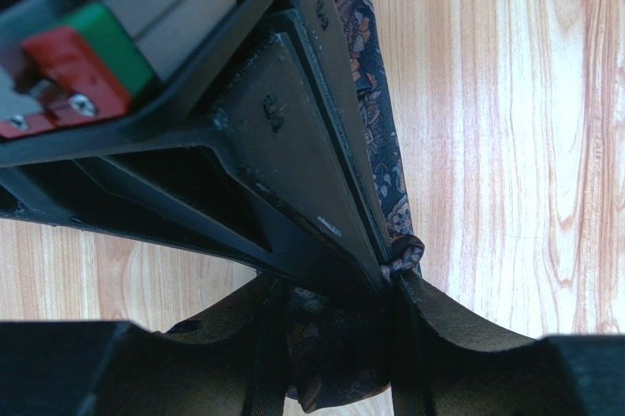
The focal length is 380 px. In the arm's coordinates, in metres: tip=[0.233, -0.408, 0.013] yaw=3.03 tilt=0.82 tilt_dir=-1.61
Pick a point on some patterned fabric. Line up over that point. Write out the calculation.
Patterned fabric: at (336, 336)
Going straight down, the gripper lands at: (342, 255)
Gap right in the picture: about 0.002 m
Gap up in the picture: about -0.019 m
Picture right, in the arm's axes = (cos(yaw), sin(yaw)) = (cos(3.03), sin(3.03)) = (-0.994, 0.111)
Picture up, in the arm's axes = (-sin(yaw), cos(yaw)) = (-0.111, -0.994)
Move = gap right * picture right + gap up * picture up = 0.002 * (-0.994, 0.111) + (-0.019) * (-0.111, -0.994) = (0.000, 0.019) m
Target = tip + move = (0.233, -0.408) + (0.000, 0.019) = (0.233, -0.389) m
Length of the move = sqrt(0.000^2 + 0.019^2) = 0.019 m
Already lined up (within 0.02 m)? 0.019 < 0.02, so yes
